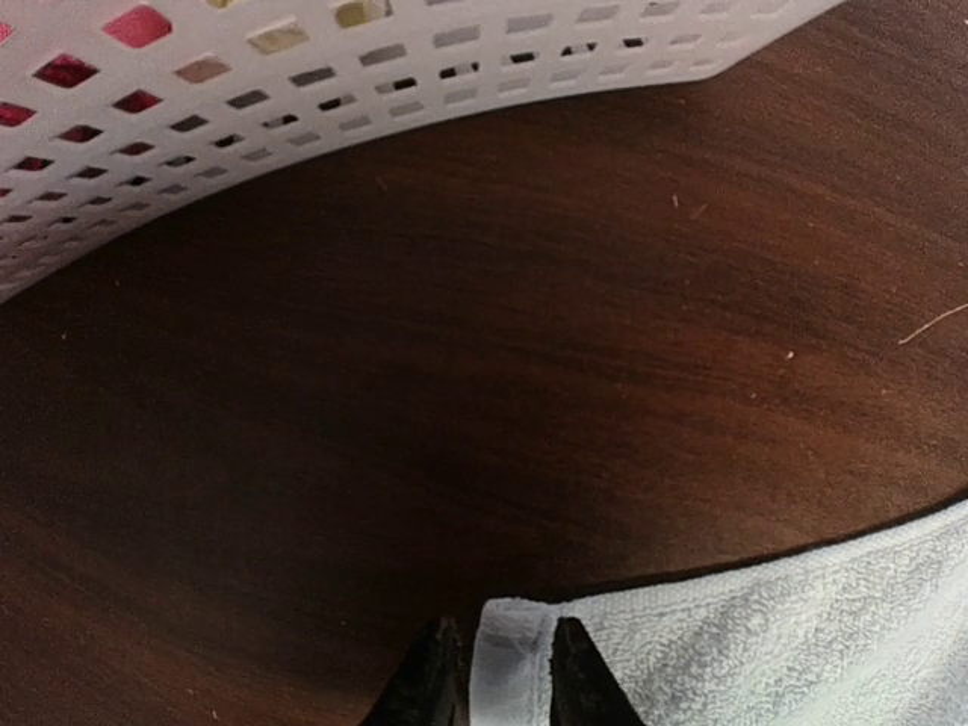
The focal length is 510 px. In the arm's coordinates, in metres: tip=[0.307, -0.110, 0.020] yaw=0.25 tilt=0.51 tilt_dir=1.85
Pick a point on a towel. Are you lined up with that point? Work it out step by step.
Towel: pixel (841, 634)
Spot straight below the gripper: (502, 622)
Gap right in the image ~ 0.089 m
Gap up in the image ~ -0.012 m
Image right, in the arm's axes = (cos(yaw), sin(yaw)) = (cos(0.25), sin(0.25)) = (0.969, 0.247)
Image up, in the arm's axes = (-sin(yaw), cos(yaw)) = (-0.247, 0.969)
Move = gap right * image right + gap up * image up = 0.089 * (0.969, 0.247) + (-0.012) * (-0.247, 0.969) = (0.089, 0.010) m
New position = tip + move = (0.307, -0.110) + (0.089, 0.010) = (0.396, -0.100) m
Length of the move = sqrt(0.089**2 + 0.010**2) = 0.090 m
Lined up (within 0.02 m)? 0.090 >= 0.02, so no
